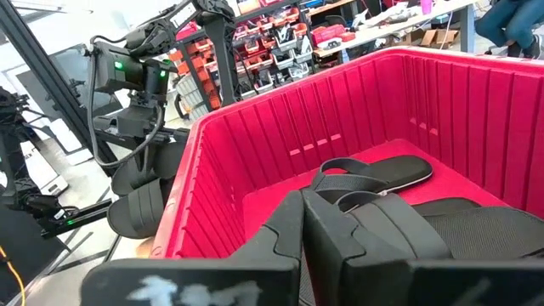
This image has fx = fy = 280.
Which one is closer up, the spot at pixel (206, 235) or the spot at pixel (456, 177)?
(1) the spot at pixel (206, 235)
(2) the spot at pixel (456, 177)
1

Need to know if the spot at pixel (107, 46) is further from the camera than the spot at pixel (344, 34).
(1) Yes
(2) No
2

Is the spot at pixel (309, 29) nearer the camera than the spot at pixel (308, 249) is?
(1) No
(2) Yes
1

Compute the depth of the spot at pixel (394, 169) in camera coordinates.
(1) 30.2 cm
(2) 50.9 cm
2

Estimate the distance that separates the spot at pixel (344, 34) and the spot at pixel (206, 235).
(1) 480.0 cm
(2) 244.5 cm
2

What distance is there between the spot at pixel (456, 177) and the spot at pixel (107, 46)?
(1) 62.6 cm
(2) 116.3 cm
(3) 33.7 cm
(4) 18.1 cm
1

